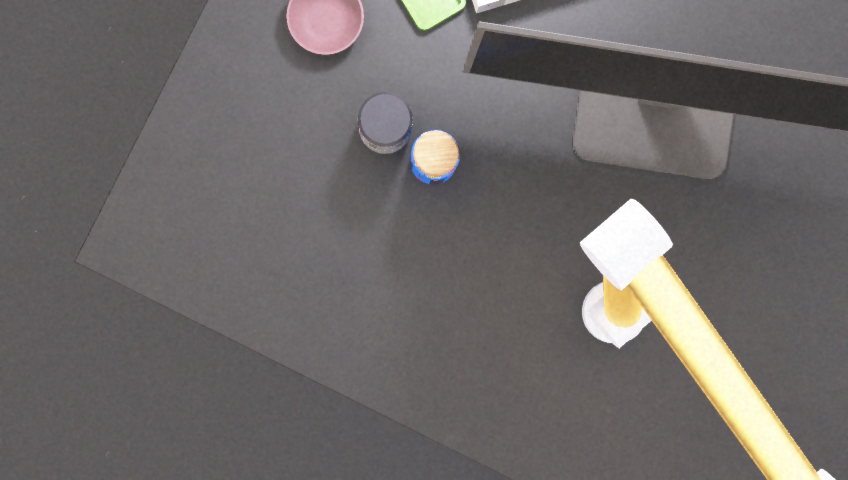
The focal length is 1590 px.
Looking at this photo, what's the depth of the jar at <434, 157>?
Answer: It's roughly 2.11 m from the lens.
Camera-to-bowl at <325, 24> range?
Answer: Approximately 2.24 m.
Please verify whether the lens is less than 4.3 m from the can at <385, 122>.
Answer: yes
